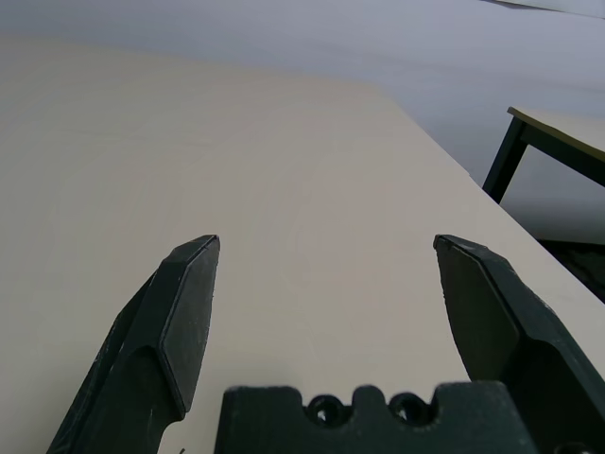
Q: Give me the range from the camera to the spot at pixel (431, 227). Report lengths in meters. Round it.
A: 0.31 meters
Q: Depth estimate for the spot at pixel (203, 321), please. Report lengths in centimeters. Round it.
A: 11 centimeters
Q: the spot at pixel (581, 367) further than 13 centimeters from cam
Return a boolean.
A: false
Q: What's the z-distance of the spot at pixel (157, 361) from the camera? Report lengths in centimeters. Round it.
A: 8 centimeters
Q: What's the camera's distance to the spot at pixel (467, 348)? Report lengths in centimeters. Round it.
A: 10 centimeters
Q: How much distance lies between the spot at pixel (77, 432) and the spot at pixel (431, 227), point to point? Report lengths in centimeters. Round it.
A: 29 centimeters
